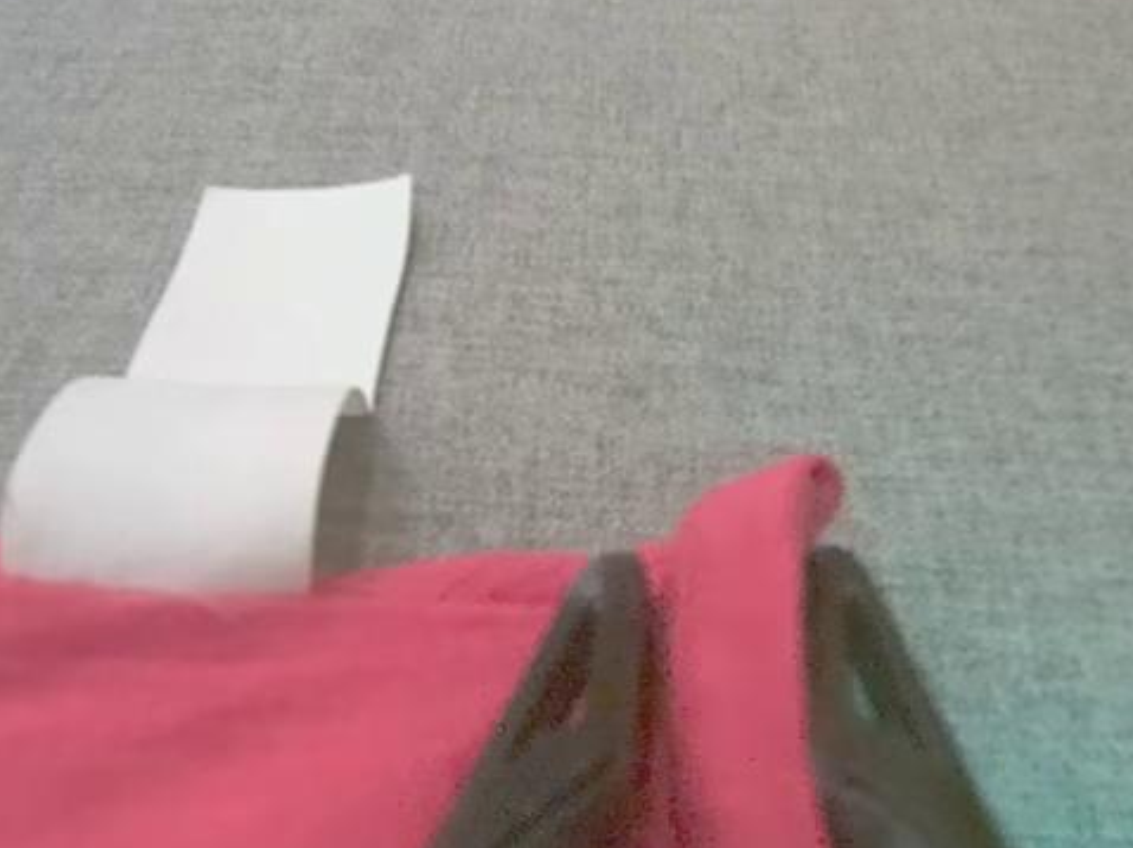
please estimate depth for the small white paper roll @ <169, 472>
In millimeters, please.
The depth is 102 mm.
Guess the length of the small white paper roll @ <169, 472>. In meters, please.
Roughly 0.028 m.
